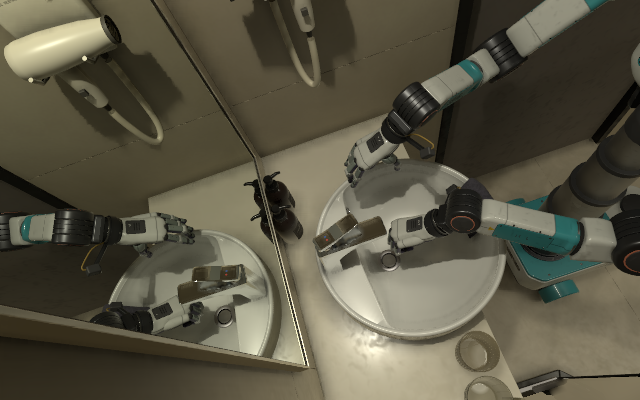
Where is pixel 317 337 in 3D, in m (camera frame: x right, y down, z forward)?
(-0.006, 0.341, 0.985)

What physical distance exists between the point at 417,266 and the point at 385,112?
475 millimetres

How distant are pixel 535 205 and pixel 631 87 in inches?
23.56

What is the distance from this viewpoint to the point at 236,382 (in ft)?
1.51

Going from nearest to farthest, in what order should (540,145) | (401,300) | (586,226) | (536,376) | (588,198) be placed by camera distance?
(586,226) < (401,300) < (588,198) < (536,376) < (540,145)

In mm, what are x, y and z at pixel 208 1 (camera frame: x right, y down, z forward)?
(-212, -377, 755)

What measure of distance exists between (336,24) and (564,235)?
0.64 m

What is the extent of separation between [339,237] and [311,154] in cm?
44.3

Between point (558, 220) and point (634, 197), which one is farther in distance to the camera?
point (634, 197)

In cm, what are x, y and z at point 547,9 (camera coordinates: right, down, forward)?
(46.7, -39.1, 81.6)

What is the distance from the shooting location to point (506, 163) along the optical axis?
6.181 ft

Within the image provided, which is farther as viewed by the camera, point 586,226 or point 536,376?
point 536,376

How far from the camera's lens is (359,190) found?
1106 millimetres

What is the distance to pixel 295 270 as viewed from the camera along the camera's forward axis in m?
1.07

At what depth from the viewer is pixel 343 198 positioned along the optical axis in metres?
1.06

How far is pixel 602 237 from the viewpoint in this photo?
739mm

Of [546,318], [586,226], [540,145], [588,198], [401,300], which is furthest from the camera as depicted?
[540,145]

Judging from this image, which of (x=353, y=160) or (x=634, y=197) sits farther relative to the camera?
(x=634, y=197)

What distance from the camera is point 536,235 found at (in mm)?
776

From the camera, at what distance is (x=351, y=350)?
958mm

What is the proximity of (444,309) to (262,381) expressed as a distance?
568 mm

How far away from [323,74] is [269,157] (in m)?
0.34

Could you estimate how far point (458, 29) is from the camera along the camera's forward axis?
99.4 centimetres
